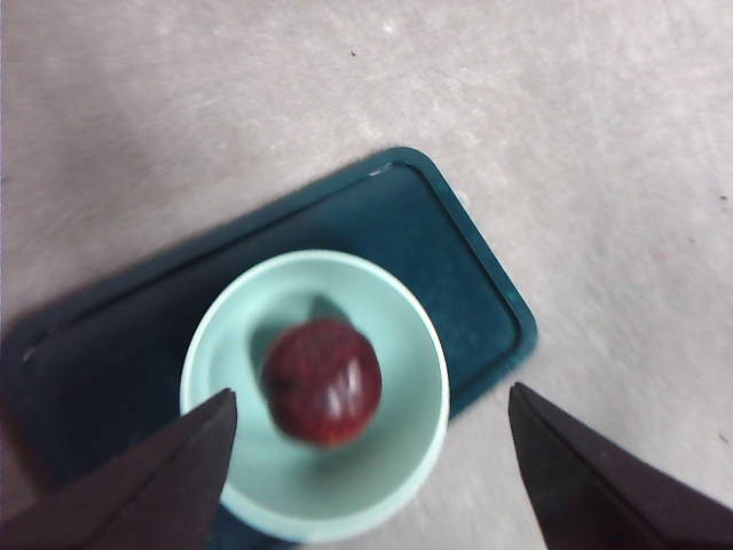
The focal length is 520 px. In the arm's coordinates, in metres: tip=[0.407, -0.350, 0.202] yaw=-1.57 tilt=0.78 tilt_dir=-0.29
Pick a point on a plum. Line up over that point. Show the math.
Plum: at (322, 382)
Where the gripper would land: (301, 442)
Gap right in the picture ≈ 0.007 m
Gap up in the picture ≈ 0.025 m
Picture right, in the arm's axes = (cos(yaw), sin(yaw)) = (cos(-1.57), sin(-1.57)) = (0.001, -1.000)
Picture up, in the arm's axes = (-sin(yaw), cos(yaw)) = (1.000, 0.001)
Move = gap right × picture right + gap up × picture up = 0.007 × (0.001, -1.000) + 0.025 × (1.000, 0.001) = (0.025, -0.007) m
New position = tip + move = (0.407, -0.350) + (0.025, -0.007) = (0.432, -0.357) m
Length of the move = √(0.025² + (-0.007)²) = 0.026 m
Lined up before the move (within 0.02 m)? 0.026 ≥ 0.02, so no
